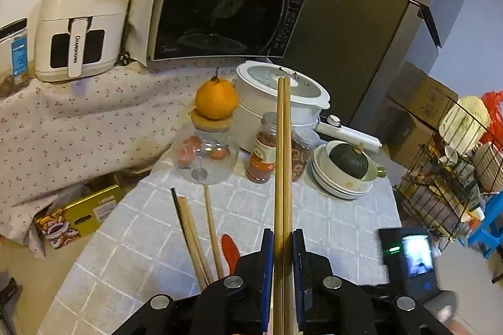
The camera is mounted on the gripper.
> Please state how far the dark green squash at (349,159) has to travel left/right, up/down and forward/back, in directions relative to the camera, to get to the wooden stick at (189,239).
Left: 229 millimetres, down: 96 millimetres and back: 338 millimetres.
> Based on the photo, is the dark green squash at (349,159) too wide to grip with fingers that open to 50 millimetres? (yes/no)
Yes.
